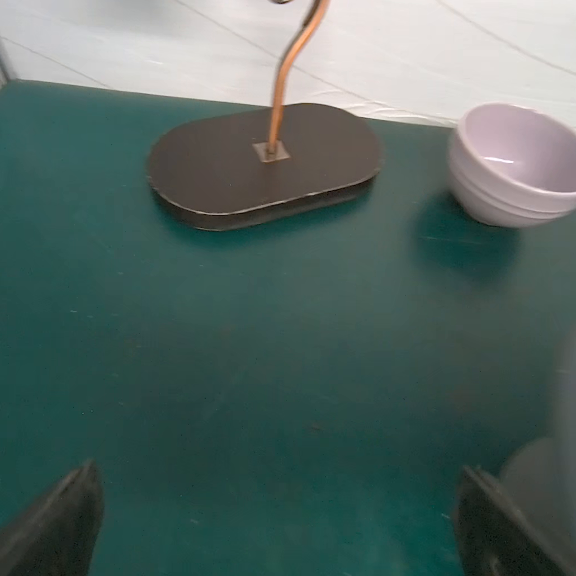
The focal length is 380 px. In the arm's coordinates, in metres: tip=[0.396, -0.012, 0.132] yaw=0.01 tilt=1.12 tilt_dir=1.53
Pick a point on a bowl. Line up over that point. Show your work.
Bowl: pixel (528, 170)
Where the gripper would land: (253, 538)
Error right in the picture ≈ 0.236 m
Error up in the picture ≈ 0.258 m
Picture right, in the arm's axes = (cos(yaw), sin(yaw)) = (cos(0.01), sin(0.01)) = (1.000, 0.010)
Picture up, in the arm's axes = (-sin(yaw), cos(yaw)) = (-0.010, 1.000)
Move = error right × picture right + error up × picture up = 0.236 × (1.000, 0.010) + 0.258 × (-0.010, 1.000) = (0.233, 0.260) m
New position = tip + move = (0.396, -0.012) + (0.233, 0.260) = (0.629, 0.248) m
Distance to move = √(0.233² + 0.260²) = 0.349 m
Lined up before moving (within 0.02 m)? 0.349 ≥ 0.02, so no
